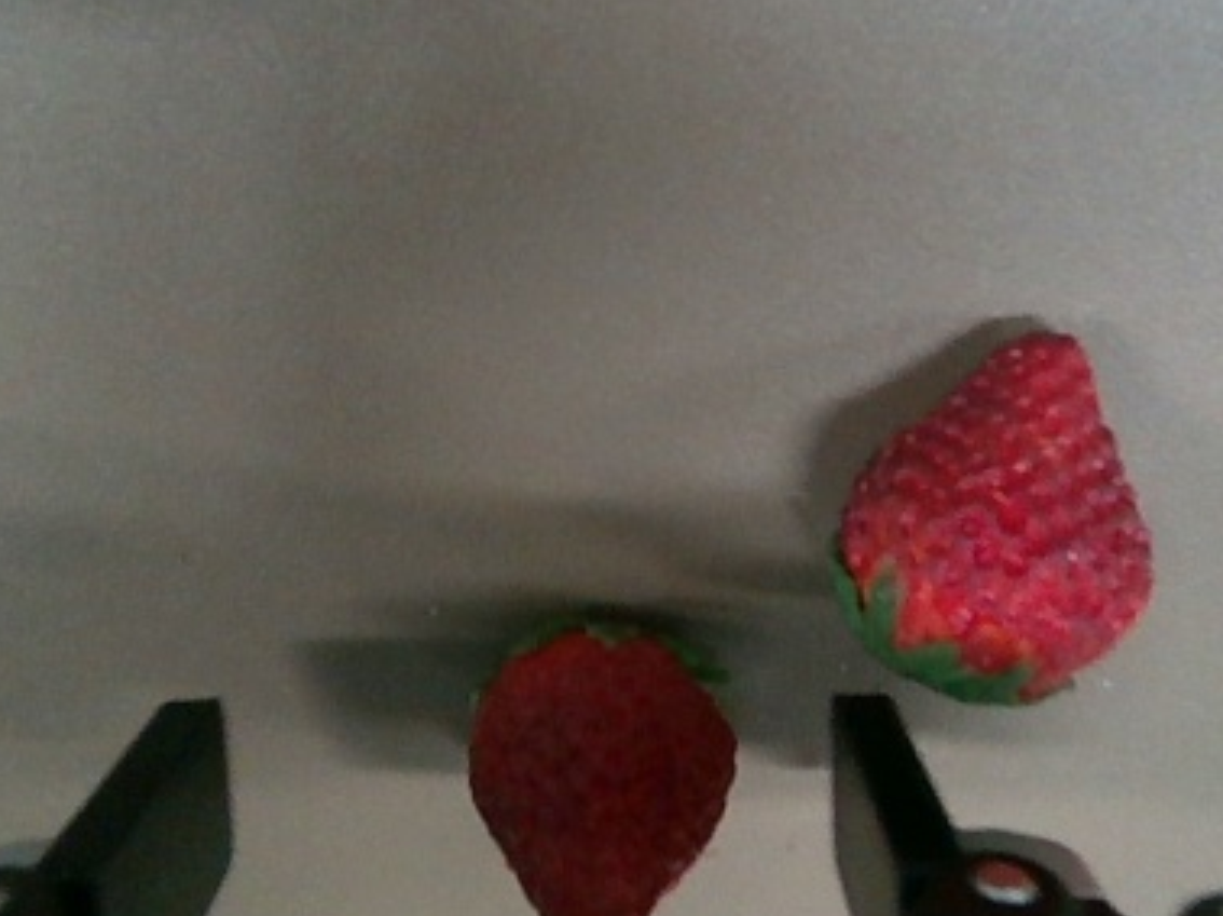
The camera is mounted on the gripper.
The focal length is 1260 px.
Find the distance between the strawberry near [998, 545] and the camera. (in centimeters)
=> 12.1
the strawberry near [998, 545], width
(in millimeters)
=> 32
